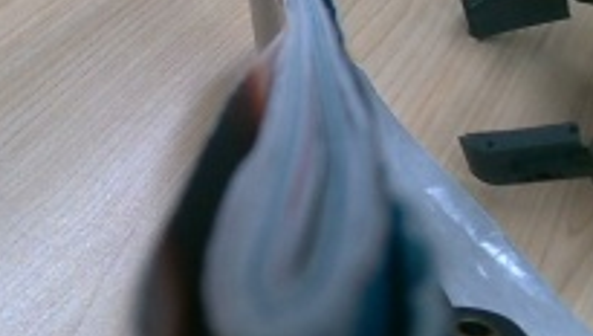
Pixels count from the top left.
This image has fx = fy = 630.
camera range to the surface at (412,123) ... 26.6 centimetres
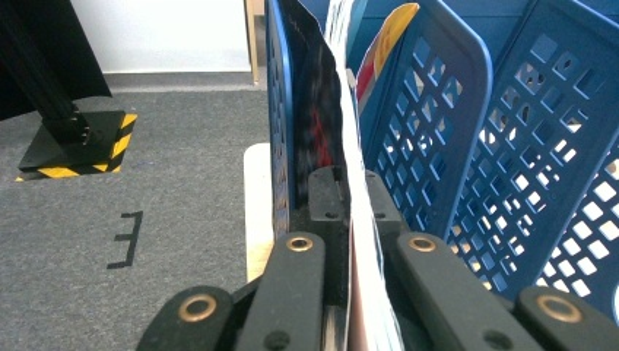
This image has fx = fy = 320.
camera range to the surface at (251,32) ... 141.9 centimetres
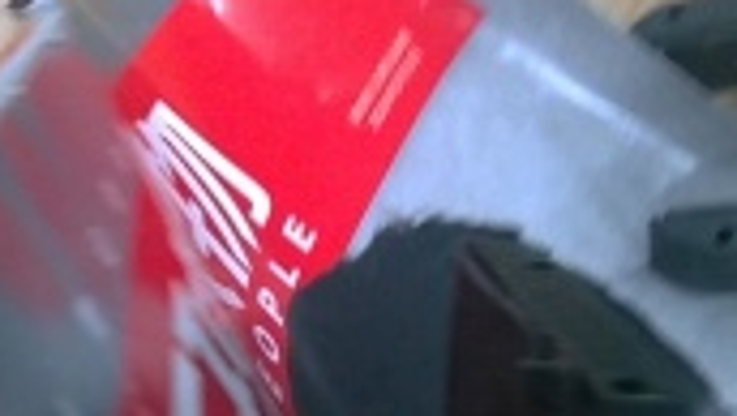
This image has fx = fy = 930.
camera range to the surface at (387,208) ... 16.9 centimetres
